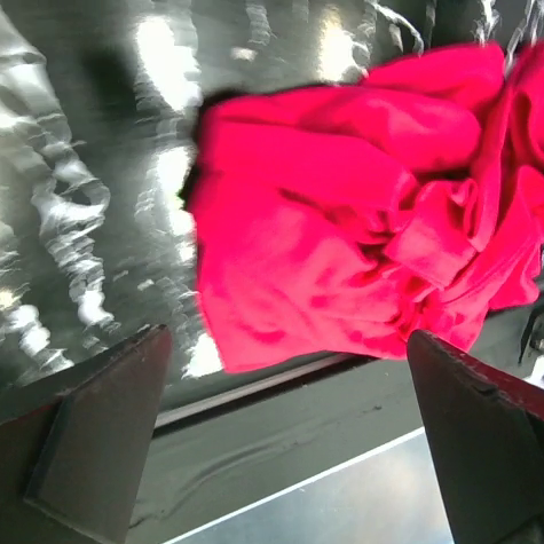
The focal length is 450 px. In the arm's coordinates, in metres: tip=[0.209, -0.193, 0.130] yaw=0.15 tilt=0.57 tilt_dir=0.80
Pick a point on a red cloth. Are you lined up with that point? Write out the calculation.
Red cloth: pixel (373, 211)
Going straight down, the gripper lands at: (200, 223)
Error right in the picture ≈ 0.083 m
Error up in the picture ≈ 0.005 m
Picture right, in the arm's axes = (cos(yaw), sin(yaw)) = (cos(0.15), sin(0.15)) = (0.989, 0.149)
Picture up, in the arm's axes = (-sin(yaw), cos(yaw)) = (-0.149, 0.989)
Move = error right * picture right + error up * picture up = 0.083 * (0.989, 0.149) + 0.005 * (-0.149, 0.989) = (0.081, 0.017) m
Goal = tip + move = (0.209, -0.193) + (0.081, 0.017) = (0.290, -0.176) m
Length of the move = sqrt(0.081^2 + 0.017^2) = 0.083 m
Lined up (within 0.02 m)? 0.083 >= 0.02, so no
